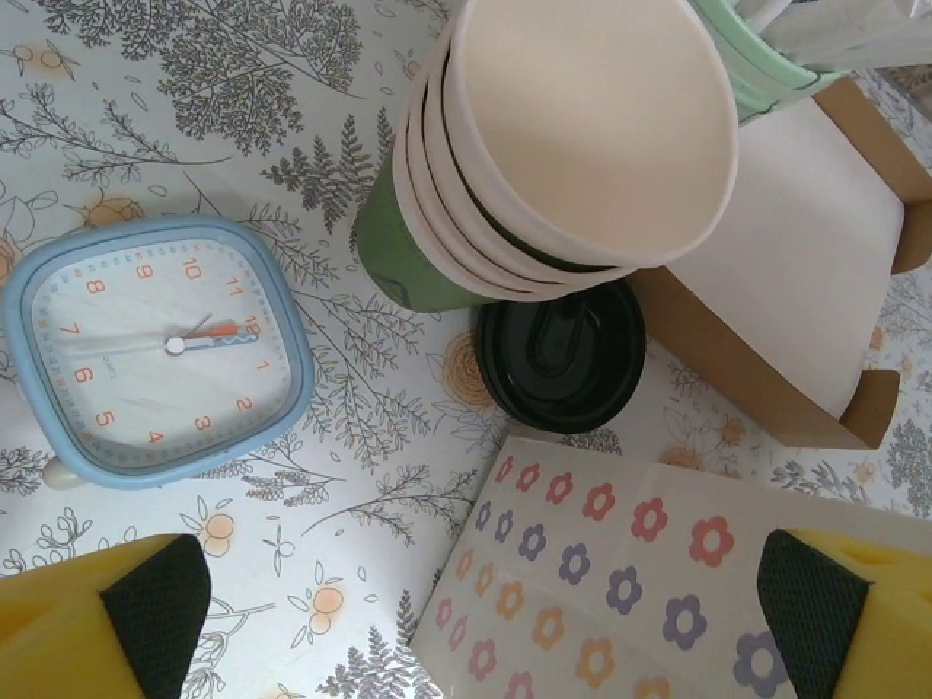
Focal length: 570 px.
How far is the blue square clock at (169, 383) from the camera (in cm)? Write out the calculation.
True size ≈ 9.0 cm
Opposite edges: (125, 225), (194, 473)
Size in pixels = sqrt((194 - 125)^2 + (473 - 225)^2) = 257 px
Distance from the camera = focal length * true size / size in pixels = 570 * 9.0 / 257 = 20.0 cm
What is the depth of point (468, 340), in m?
0.293
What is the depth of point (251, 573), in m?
0.240
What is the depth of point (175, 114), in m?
0.246
